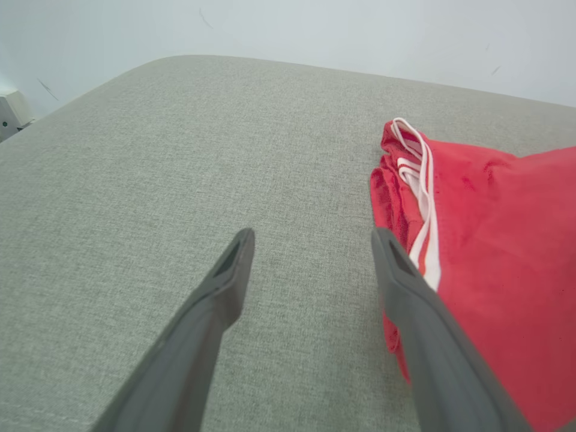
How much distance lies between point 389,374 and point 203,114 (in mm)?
260

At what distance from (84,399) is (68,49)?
82.8 cm

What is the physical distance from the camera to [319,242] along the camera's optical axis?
0.580ft

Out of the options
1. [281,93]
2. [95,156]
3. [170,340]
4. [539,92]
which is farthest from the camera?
[539,92]

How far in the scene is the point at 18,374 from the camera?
0.14 metres

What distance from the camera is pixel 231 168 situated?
22.2cm

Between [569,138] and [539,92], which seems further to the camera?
[539,92]

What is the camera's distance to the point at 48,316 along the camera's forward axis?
154mm

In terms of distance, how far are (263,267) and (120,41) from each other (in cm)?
72.6

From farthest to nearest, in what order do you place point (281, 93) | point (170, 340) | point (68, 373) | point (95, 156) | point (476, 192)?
point (281, 93) > point (95, 156) > point (476, 192) > point (68, 373) > point (170, 340)

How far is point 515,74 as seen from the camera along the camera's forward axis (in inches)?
21.01

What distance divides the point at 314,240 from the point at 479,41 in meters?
0.60

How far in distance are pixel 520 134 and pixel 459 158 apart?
13.5cm

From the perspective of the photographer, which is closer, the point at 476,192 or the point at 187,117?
the point at 476,192

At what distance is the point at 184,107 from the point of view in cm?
29.4

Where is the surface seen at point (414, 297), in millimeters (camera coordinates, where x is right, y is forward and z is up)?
(33, 72, -21)

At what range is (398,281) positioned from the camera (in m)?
0.08

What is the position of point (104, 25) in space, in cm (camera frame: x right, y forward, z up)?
(-39.2, 63.9, 40.7)

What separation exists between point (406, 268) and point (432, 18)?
62.6cm

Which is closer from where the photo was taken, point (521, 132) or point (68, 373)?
point (68, 373)

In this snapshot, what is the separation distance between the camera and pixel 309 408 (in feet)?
0.41

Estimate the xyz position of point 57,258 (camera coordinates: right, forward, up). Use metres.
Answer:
(-0.136, 0.175, -0.025)

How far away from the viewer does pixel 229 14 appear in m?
0.59
